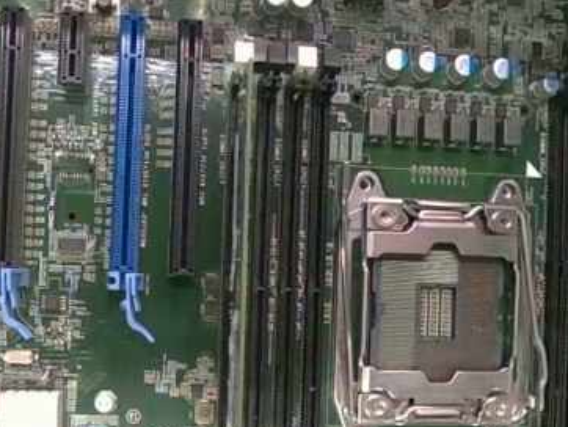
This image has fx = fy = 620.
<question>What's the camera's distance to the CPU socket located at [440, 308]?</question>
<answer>23.8 centimeters.</answer>
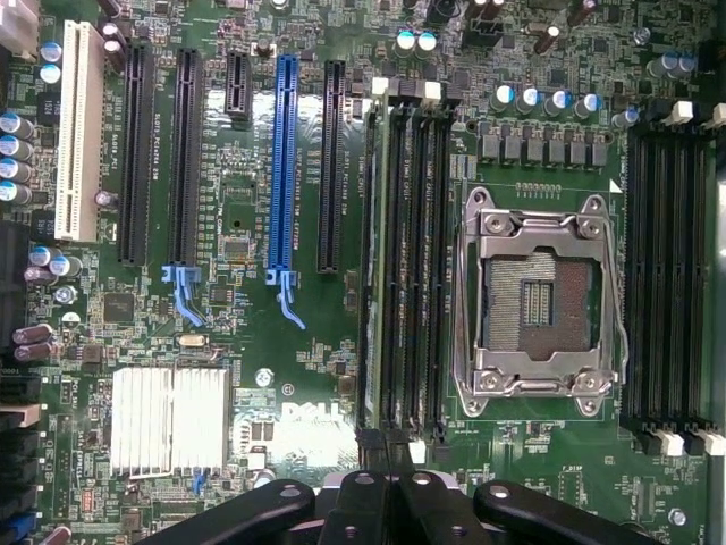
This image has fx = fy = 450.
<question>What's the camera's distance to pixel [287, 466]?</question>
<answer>19.6 centimeters.</answer>
